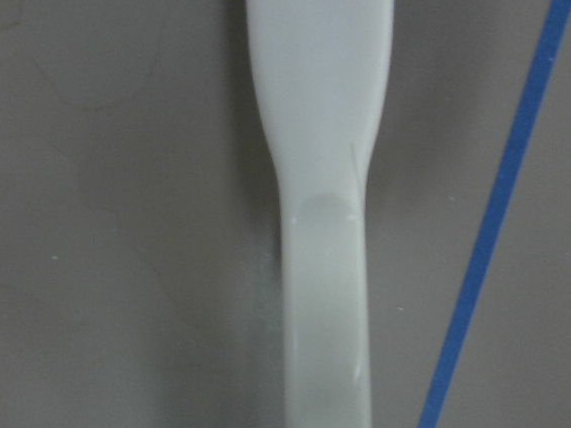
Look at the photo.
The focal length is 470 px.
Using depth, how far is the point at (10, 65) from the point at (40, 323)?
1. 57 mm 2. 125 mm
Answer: 2. 125 mm
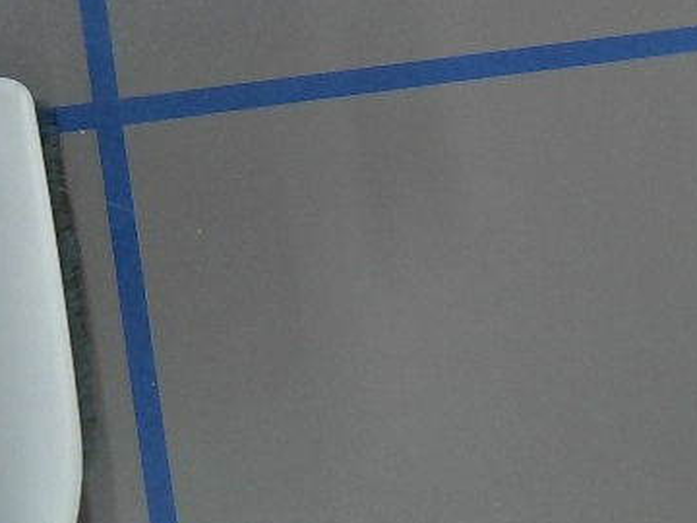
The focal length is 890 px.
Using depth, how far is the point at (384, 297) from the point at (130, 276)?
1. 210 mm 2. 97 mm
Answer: 2. 97 mm
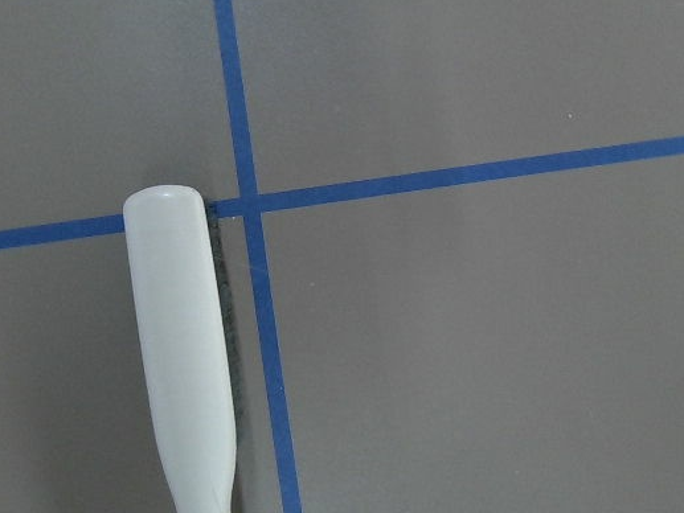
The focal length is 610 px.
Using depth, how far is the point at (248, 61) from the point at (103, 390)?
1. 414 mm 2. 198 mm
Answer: 2. 198 mm
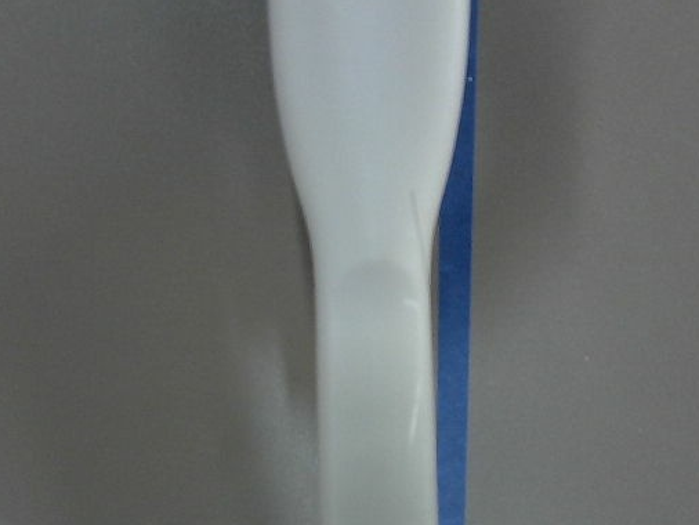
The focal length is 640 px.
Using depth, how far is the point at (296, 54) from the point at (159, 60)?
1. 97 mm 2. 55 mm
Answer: 2. 55 mm
